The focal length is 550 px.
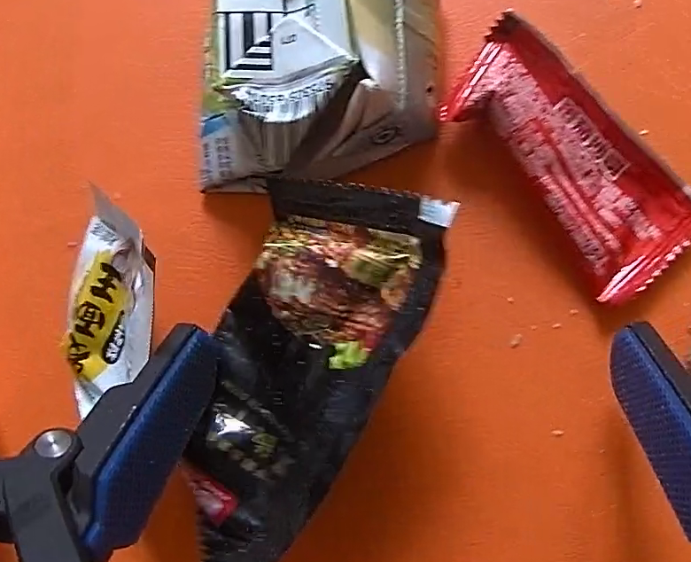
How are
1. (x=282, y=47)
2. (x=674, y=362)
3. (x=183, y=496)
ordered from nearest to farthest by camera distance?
1. (x=674, y=362)
2. (x=282, y=47)
3. (x=183, y=496)

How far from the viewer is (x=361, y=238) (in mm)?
102

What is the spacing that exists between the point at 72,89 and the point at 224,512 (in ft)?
0.431

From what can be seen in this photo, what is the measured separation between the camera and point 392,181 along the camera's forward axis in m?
0.133

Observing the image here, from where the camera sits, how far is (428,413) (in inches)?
4.99

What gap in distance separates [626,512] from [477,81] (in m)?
0.116

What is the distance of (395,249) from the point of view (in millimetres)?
100

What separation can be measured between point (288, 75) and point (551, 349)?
0.287 ft

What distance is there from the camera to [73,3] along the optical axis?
156mm

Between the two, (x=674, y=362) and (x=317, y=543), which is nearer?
(x=674, y=362)

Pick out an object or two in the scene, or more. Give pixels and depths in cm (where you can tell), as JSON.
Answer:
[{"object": "black snack packet", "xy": [308, 357], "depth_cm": 10.3}, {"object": "yellow-and-white sachet", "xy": [108, 313]}, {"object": "crushed carton", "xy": [316, 46], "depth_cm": 10.9}, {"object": "red wrapper", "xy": [583, 162], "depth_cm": 11.8}]

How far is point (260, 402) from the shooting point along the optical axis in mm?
106

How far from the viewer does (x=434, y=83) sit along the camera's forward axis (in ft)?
0.402

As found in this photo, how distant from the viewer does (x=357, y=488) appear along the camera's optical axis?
0.418 feet

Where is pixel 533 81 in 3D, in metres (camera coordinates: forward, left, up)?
(0.121, -0.046, 0.048)

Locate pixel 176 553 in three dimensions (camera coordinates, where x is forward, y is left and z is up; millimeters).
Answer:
(133, 47, -76)

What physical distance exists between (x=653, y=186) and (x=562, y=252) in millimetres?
28

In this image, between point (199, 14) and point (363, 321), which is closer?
point (363, 321)
